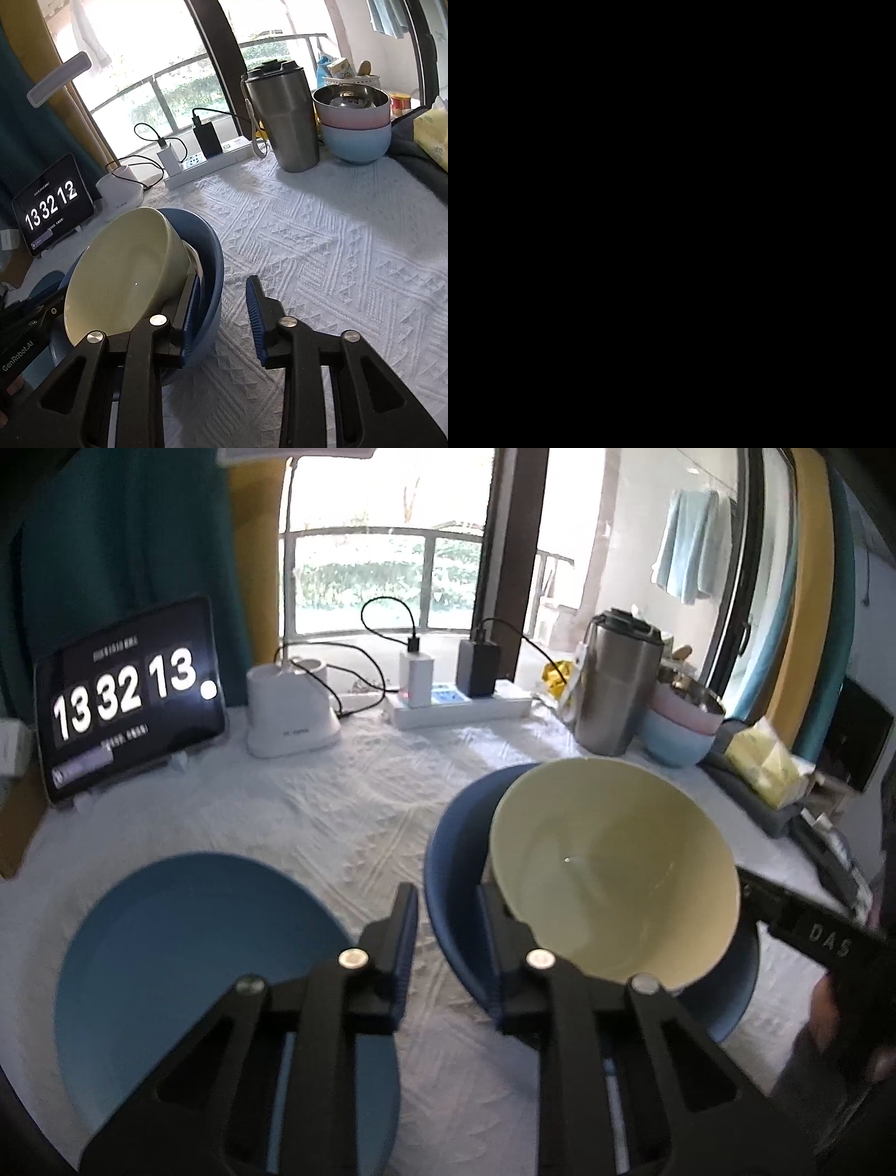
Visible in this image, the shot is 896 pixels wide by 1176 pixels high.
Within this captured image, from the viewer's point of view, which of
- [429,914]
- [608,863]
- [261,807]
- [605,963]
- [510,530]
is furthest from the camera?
[510,530]

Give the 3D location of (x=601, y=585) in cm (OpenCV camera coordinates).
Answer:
(103.2, -148.9, 175.3)

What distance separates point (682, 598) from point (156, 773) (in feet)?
6.510

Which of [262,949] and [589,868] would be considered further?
[589,868]

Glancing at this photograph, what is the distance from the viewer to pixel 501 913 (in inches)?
3.94

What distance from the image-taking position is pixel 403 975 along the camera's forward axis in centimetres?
7.8

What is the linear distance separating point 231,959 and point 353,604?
1950 mm

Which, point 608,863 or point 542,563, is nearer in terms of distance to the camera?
point 608,863

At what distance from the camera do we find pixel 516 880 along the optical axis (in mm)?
159

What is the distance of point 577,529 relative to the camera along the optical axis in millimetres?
1549

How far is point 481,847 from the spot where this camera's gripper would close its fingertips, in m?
0.038

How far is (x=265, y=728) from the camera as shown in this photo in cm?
32.4

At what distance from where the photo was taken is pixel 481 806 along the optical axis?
6.51 inches

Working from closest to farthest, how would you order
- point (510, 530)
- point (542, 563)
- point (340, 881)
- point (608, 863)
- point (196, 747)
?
point (608, 863)
point (340, 881)
point (196, 747)
point (510, 530)
point (542, 563)

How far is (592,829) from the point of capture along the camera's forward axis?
17.6 centimetres

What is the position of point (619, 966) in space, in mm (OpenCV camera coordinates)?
(86, 78, 141)

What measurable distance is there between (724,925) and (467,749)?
29.0 centimetres

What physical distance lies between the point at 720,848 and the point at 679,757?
28.5 cm

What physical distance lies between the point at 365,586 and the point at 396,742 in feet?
5.672

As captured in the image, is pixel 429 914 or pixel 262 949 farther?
pixel 262 949

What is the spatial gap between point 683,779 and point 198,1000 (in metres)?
0.511

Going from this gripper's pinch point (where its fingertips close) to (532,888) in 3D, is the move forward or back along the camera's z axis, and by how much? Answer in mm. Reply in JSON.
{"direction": "forward", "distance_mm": 34}

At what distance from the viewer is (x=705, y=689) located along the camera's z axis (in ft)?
1.128

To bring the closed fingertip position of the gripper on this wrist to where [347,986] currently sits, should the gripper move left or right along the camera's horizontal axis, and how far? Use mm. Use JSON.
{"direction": "left", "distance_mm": 23}

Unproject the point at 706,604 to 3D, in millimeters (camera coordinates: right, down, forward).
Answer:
(1354, -1065, 1147)

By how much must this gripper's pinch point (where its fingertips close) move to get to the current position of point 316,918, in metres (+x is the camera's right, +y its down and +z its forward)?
(-0.058, 0.014, 0.011)

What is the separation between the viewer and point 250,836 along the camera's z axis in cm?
22.7
